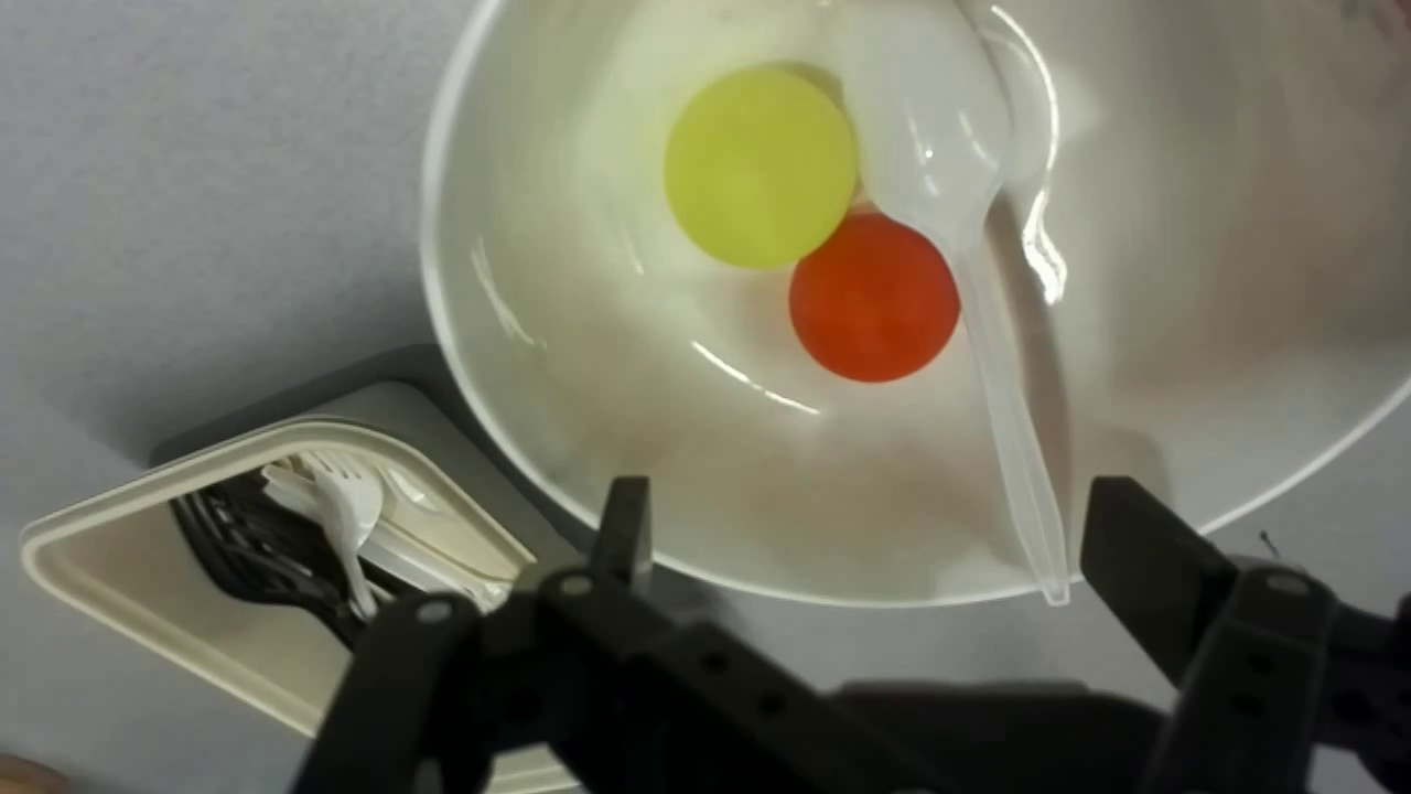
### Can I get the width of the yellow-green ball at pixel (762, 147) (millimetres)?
43

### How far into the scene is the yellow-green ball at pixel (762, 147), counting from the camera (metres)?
0.177

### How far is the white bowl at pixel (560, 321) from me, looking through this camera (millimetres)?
190

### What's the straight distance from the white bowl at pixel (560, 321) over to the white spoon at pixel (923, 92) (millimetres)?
96

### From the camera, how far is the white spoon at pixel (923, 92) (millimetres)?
176

